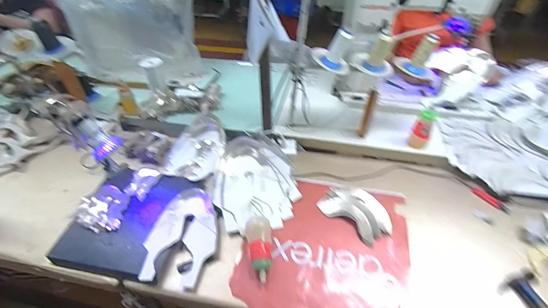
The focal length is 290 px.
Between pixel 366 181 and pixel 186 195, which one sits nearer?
pixel 186 195

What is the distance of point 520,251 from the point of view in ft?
2.286

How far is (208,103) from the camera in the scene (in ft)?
3.677

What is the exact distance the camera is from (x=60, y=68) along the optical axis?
1.156 metres

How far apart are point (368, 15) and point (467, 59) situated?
389 mm

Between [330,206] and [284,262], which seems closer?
[284,262]

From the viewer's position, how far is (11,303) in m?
1.153

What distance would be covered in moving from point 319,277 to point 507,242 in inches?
18.51

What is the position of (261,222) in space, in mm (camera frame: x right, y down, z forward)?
(-33, 175, 758)

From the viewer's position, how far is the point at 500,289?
671mm

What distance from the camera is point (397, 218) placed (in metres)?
0.816

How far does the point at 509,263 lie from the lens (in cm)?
68.8

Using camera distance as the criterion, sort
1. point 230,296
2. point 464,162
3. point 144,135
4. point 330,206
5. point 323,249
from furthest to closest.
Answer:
point 144,135 → point 464,162 → point 330,206 → point 323,249 → point 230,296

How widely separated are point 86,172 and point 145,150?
18.7 cm

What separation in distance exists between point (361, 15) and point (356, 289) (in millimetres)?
861

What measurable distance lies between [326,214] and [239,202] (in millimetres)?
244

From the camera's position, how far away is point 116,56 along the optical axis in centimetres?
122.8

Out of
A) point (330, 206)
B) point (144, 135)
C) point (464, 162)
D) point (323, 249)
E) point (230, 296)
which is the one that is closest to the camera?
point (230, 296)

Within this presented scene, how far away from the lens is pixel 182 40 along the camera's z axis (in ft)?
3.949

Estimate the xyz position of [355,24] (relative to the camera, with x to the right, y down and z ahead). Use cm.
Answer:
(28.6, -45.3, 103.0)

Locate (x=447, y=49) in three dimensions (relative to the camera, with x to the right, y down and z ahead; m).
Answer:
(0.623, -0.376, 1.060)

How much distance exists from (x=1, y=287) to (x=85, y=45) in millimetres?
1053

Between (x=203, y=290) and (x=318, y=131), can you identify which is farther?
(x=318, y=131)
